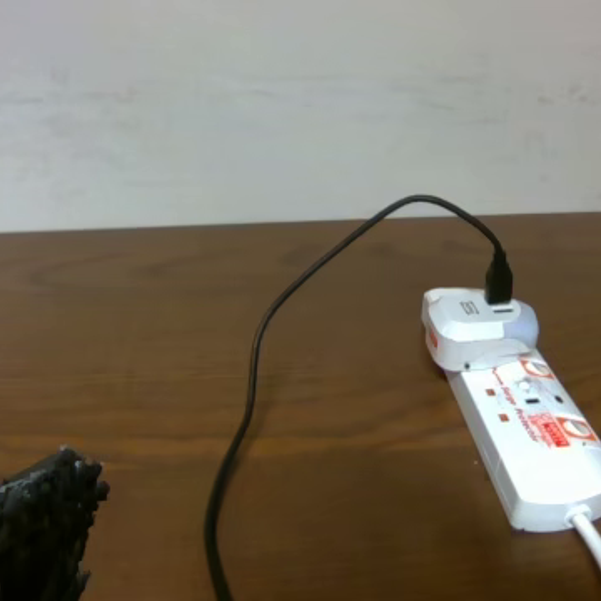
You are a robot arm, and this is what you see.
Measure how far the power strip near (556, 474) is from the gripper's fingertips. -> 0.221 m
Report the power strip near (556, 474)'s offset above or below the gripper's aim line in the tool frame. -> down: 0.128 m
